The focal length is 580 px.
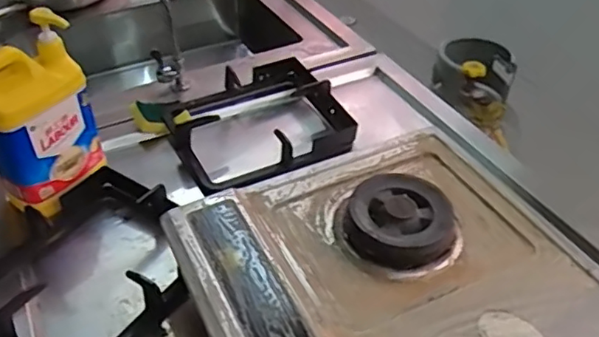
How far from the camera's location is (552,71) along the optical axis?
1667 millimetres

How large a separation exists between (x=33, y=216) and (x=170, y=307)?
23.8 centimetres

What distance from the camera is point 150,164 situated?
0.965m

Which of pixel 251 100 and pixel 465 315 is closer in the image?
pixel 465 315

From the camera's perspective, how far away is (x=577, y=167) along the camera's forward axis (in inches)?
69.11

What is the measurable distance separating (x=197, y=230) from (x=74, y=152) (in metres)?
0.257

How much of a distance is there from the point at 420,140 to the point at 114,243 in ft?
1.601

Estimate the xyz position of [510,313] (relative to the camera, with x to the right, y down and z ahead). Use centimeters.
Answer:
(22.4, 15.4, 63.3)

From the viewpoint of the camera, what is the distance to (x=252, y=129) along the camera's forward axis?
3.580 feet

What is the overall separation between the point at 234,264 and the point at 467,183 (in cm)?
32.8

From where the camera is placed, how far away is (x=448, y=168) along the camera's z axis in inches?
31.62

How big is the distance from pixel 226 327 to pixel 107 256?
366 mm

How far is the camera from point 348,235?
2.301 ft

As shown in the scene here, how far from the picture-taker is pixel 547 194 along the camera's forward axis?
71.28 inches

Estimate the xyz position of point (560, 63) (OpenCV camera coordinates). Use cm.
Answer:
(71.9, -29.1, 165.0)

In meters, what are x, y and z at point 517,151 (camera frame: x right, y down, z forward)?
(0.658, -0.051, 1.799)

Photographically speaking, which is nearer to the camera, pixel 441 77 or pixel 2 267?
pixel 2 267

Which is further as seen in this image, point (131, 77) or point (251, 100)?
point (131, 77)

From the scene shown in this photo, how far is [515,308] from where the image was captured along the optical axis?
0.641 m

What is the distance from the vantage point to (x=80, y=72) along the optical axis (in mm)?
779

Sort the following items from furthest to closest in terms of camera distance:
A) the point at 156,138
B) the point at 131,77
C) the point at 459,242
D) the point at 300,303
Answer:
the point at 131,77
the point at 156,138
the point at 459,242
the point at 300,303

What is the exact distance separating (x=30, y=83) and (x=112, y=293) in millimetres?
299

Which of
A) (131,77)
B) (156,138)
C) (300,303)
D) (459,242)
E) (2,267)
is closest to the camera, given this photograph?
(300,303)
